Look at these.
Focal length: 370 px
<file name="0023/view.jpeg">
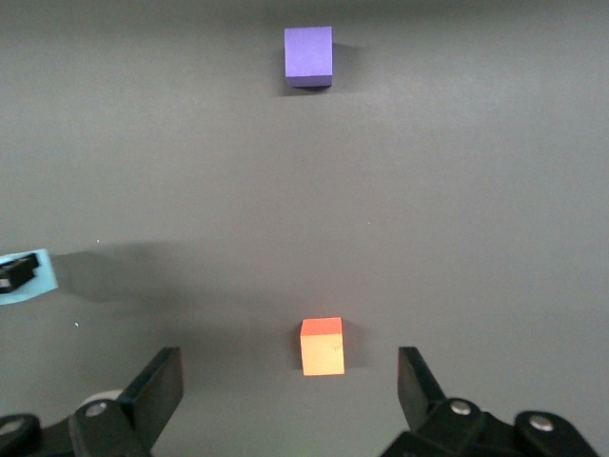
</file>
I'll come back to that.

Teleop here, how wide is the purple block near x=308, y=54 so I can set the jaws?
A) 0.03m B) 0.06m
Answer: B
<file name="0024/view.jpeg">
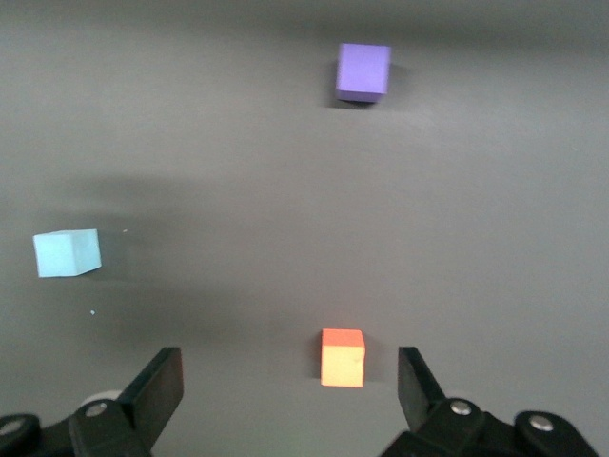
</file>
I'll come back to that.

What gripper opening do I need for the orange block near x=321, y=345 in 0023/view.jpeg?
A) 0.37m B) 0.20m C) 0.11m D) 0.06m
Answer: D
